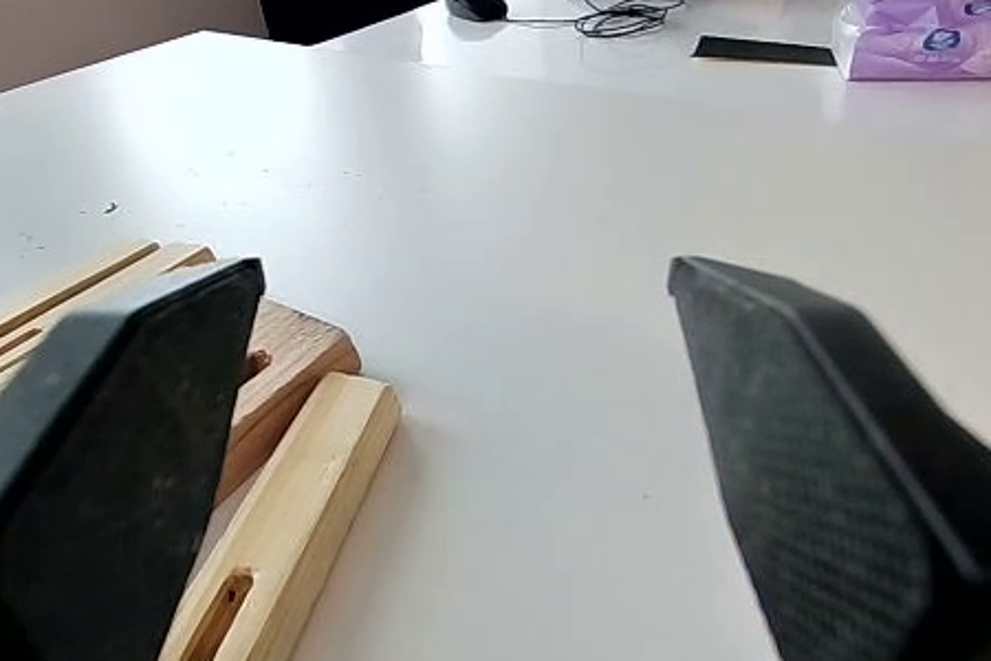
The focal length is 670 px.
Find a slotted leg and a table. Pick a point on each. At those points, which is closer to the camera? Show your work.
Slotted leg: pixel (274, 545), depth ≈ 22.3 cm
Table: pixel (567, 155), depth ≈ 50.8 cm
Comparison: 22.3 < 50.8
Answer: slotted leg
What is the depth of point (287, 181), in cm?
52.7
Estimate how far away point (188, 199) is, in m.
0.519
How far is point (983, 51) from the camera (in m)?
0.522
